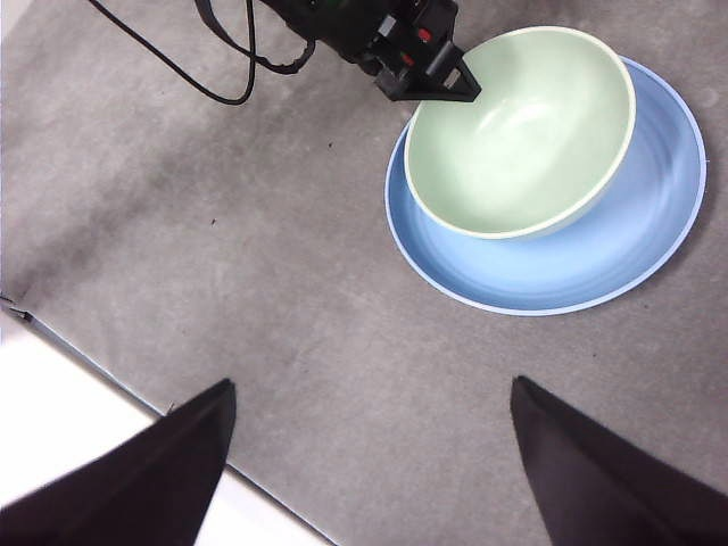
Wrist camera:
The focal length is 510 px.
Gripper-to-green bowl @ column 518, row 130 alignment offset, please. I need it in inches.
right: 4.0, up: 1.3

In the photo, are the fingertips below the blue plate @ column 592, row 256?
Yep.

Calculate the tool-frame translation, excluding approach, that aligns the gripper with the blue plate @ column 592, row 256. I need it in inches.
right: 5.5, down: 1.5

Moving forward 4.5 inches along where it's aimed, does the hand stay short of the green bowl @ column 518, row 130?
Yep.

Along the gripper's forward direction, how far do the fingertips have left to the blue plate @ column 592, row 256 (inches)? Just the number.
8.1

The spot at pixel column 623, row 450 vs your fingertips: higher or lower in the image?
Lower.

